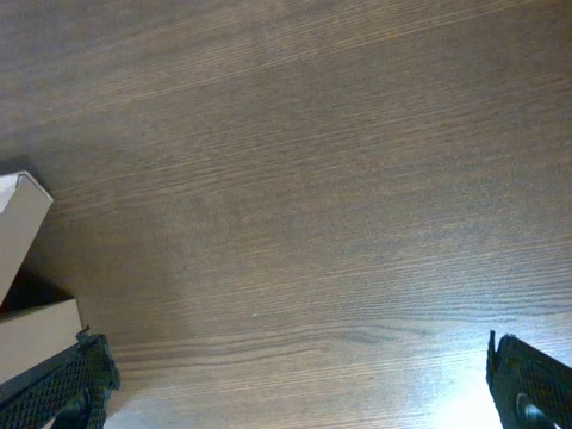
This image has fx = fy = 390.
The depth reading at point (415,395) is 14 in.
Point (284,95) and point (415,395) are 12 in apart.
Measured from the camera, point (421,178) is 14 in away.
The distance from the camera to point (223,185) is 15 in.
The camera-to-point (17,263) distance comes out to 14 in.
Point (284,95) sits 14 in from the camera.
